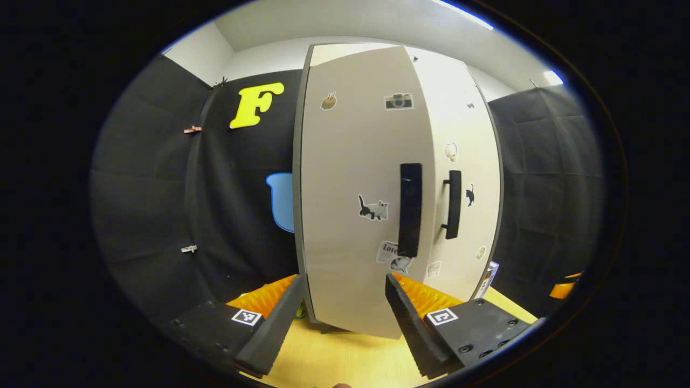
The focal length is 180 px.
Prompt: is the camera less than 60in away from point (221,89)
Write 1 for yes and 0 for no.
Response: 1

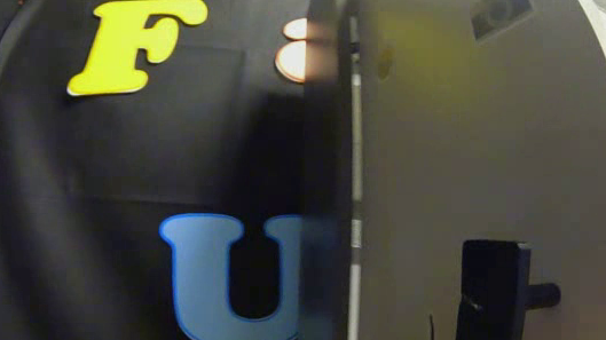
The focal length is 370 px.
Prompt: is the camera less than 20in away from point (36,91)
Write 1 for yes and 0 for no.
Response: 0

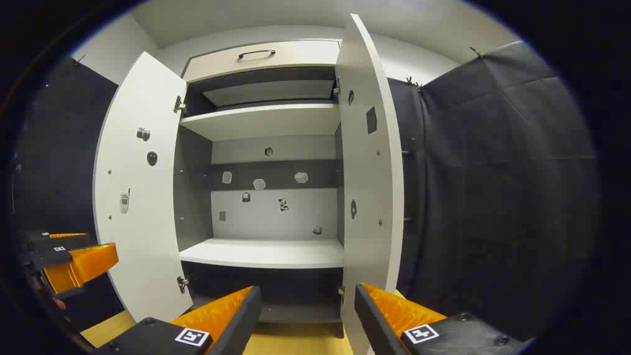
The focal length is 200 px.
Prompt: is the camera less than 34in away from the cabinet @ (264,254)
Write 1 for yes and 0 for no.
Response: 1

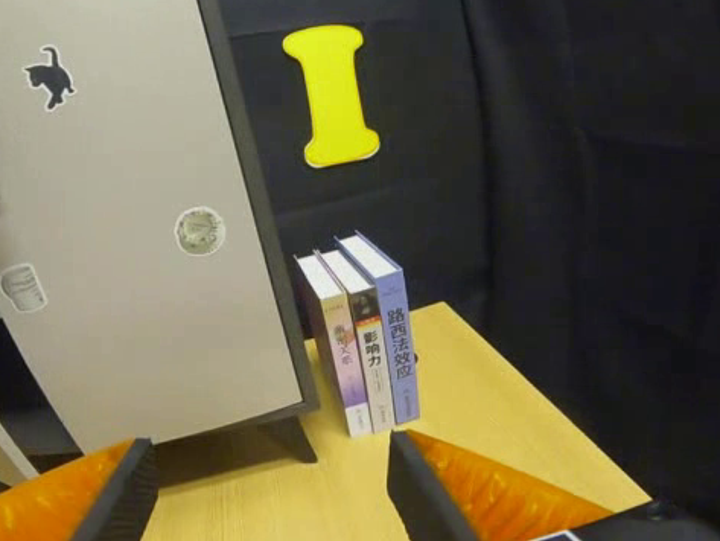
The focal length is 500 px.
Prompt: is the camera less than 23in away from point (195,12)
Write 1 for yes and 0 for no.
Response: 1

